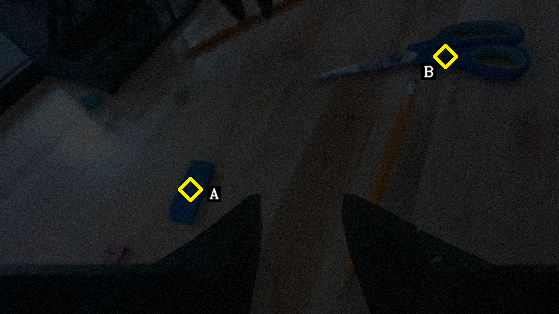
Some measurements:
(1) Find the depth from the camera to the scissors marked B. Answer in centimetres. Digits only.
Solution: 25.2
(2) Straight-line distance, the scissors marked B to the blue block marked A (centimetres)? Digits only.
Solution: 24.9
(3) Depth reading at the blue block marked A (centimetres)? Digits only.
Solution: 22.0
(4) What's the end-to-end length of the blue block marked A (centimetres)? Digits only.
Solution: 5.1
